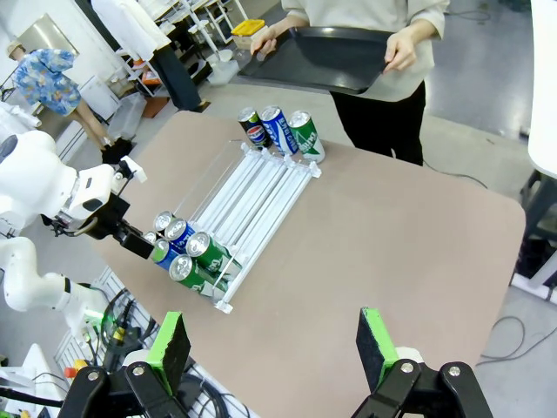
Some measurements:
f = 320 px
camera range to the surface at (26, 178): 0.349 m
far object the surface at (180, 212) vs the surface at (426, 112): The surface at (426, 112)
the surface at (387, 159) observed depth: 0.672 m
